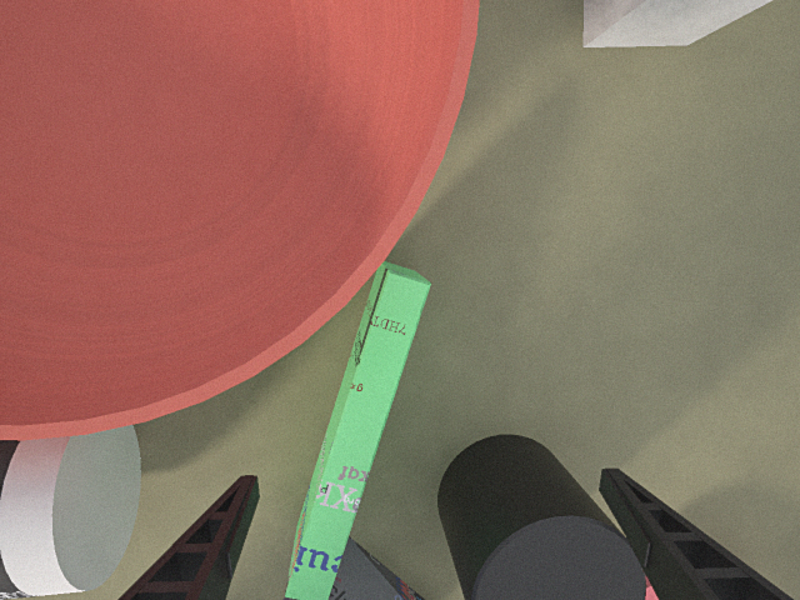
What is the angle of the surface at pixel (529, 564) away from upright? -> Around 90°
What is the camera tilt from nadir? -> Around 10°
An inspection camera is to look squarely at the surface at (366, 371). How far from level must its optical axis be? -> Around 90°
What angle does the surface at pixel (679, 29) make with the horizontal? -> Around 90°
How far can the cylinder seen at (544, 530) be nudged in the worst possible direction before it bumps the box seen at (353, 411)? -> Around 40 mm
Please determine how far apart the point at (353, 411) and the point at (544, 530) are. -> Around 72 mm
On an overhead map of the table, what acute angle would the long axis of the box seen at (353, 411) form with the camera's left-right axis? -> Around 72°
